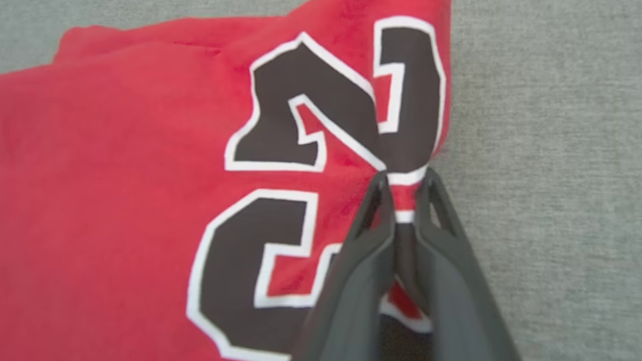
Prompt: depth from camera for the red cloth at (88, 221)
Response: About 154 mm.

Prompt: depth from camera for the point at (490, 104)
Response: About 132 mm.

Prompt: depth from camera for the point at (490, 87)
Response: About 134 mm.

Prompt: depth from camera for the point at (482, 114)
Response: About 132 mm.

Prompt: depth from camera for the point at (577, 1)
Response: About 134 mm.

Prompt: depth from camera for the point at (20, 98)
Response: About 175 mm.

